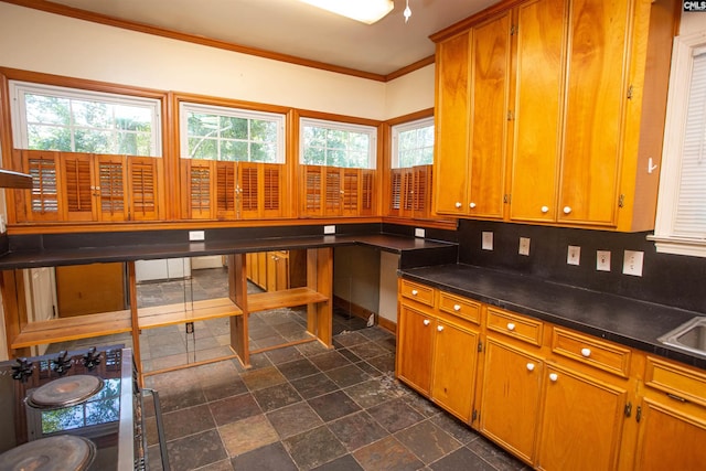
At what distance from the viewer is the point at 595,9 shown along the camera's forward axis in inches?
71.1

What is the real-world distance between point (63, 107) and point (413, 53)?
2.76m

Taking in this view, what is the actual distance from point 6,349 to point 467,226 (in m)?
3.19

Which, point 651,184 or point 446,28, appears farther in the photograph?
point 446,28

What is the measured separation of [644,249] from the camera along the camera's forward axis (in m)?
1.92

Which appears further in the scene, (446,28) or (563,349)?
(446,28)

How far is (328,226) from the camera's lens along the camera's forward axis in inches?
145

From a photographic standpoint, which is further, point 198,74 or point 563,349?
point 198,74

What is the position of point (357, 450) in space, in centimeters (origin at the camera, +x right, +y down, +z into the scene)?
(3, 123, 209)

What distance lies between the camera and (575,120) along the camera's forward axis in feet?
6.30

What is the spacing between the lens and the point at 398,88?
3.69 meters

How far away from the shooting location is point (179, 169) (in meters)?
2.96

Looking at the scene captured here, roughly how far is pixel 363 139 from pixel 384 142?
0.74ft

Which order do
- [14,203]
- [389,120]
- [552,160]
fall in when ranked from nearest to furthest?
[552,160] → [14,203] → [389,120]

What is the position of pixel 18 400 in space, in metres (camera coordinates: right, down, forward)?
(-0.95, 0.47, 1.03)

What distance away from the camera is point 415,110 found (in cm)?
349

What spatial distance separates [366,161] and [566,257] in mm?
2256

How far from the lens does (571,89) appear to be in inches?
75.7

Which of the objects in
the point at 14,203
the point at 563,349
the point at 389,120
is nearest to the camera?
the point at 563,349

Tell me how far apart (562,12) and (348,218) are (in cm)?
241

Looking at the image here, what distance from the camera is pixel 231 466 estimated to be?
77.2 inches

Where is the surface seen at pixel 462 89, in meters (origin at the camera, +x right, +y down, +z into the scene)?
(0.76, -1.00, 2.52)

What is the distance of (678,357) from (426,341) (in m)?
1.38
